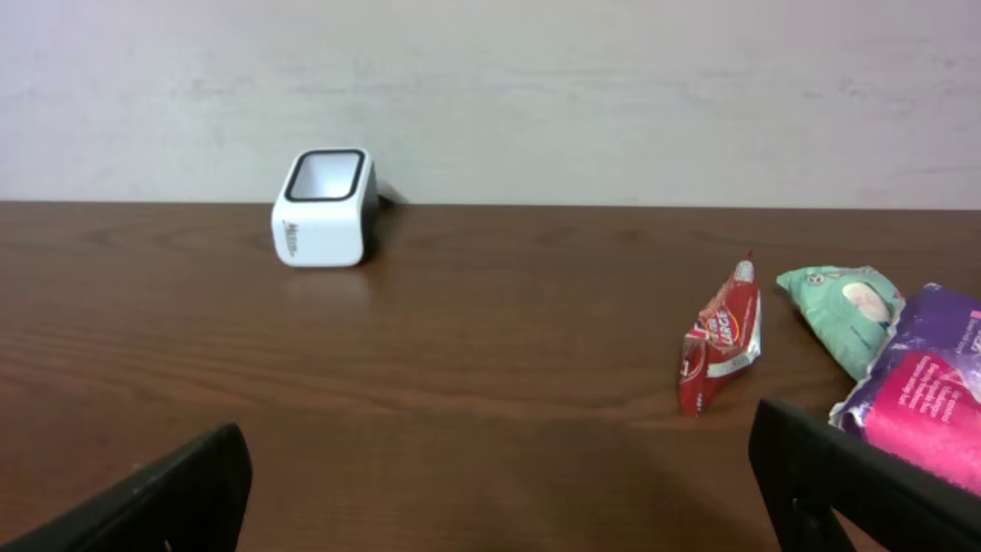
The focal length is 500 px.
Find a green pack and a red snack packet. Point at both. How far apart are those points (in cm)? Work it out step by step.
Green pack: pixel (849, 301), depth ≈ 35.7 cm
Red snack packet: pixel (721, 350), depth ≈ 32.9 cm
Gap across the image ≈ 11.2 cm
Depth gap = 35.7 − 32.9 = 2.8 cm
Total distance = √(gap across the image² + depth gap²) = √(11.2² + 2.8²) = 11.5 cm
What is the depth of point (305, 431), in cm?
31.7
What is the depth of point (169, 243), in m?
0.555
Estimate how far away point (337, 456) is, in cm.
30.0
